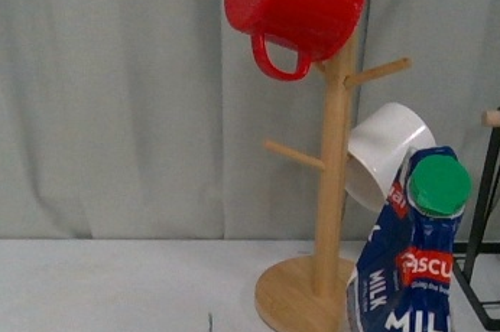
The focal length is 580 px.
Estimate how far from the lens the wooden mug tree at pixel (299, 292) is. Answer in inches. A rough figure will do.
21 in, roughly.
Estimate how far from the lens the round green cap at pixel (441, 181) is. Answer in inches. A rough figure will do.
12 in, roughly.
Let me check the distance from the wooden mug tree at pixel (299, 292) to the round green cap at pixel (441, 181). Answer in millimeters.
The distance is about 261 mm.
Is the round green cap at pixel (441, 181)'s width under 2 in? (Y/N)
Y
